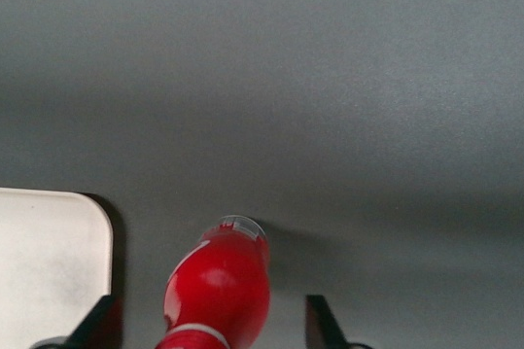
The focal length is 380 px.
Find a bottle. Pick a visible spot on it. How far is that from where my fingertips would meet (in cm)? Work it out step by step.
Where the fingertips would meet: pixel (208, 307), depth: about 15.5 cm
Bottle: pixel (213, 314), depth: about 14.2 cm
Forward = object depth - fingertip depth = 14.2 - 15.5 = -1.3 cm
Right of the fingertips: about 0.3 cm
Down from the fingertips: about -0.2 cm
Total distance = sqrt(forward^2 + right^2 + down^2) = sqrt((-1.3)^2 + 0.3^2 + (-0.2)^2) = 1.3 cm
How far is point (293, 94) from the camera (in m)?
0.283
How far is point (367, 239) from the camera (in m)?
0.286
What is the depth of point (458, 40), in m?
0.274
